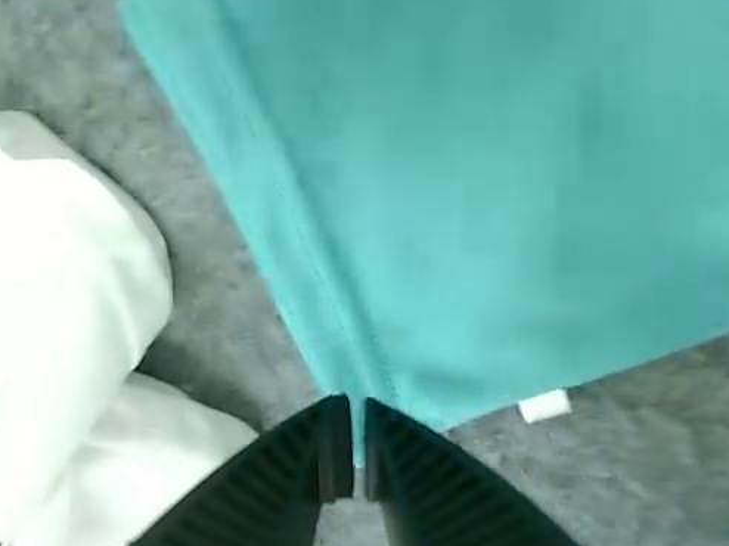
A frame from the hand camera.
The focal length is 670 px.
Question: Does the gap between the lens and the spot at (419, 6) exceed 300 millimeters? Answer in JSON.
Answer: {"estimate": false}

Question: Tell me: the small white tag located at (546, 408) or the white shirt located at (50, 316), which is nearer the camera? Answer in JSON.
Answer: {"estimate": "white shirt"}

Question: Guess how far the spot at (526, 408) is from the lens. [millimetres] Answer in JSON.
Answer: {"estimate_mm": 188}

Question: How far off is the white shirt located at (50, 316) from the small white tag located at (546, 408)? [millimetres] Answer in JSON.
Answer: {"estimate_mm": 130}

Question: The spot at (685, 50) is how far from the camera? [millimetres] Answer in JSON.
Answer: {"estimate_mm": 147}

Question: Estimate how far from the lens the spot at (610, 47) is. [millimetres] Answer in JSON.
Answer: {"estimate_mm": 147}

